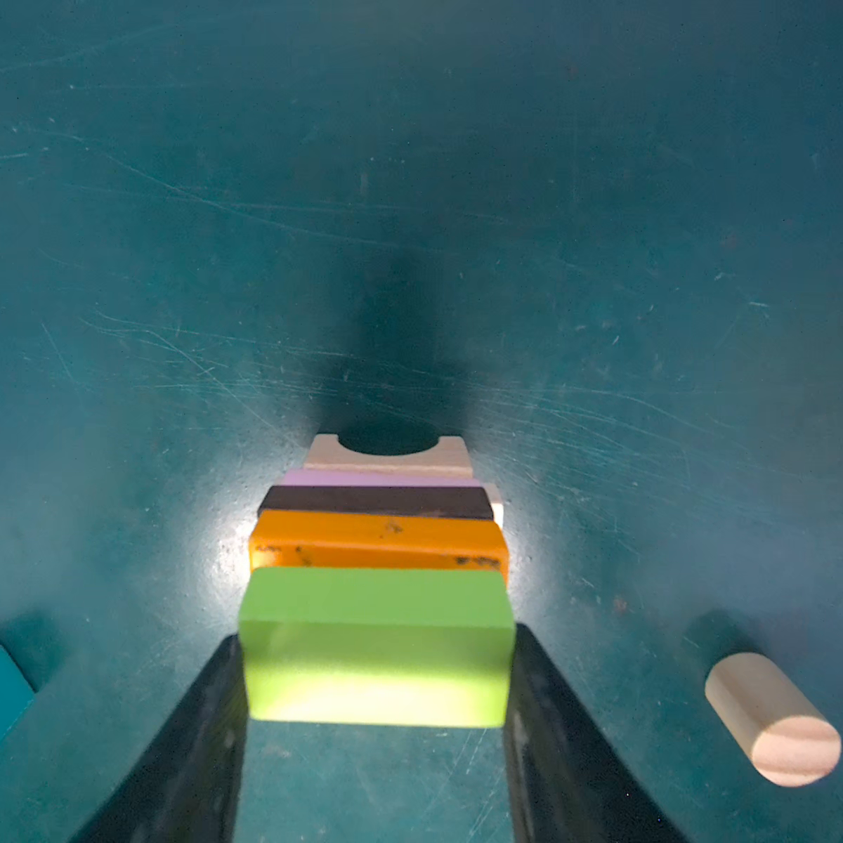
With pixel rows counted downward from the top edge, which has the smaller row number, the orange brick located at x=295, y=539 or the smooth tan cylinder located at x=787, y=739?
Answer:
the orange brick
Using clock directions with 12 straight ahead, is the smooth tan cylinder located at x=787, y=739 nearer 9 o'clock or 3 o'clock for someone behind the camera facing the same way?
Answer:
3 o'clock
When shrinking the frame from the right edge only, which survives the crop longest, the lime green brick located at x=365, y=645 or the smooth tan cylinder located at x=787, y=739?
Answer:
the lime green brick
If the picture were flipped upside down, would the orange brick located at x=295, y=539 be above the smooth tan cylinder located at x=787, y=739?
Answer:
no
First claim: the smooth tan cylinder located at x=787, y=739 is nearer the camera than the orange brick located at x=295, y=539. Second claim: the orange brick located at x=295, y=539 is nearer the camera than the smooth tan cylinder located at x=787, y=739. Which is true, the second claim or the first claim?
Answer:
the second claim
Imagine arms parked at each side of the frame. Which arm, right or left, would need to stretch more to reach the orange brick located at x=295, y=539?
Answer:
right
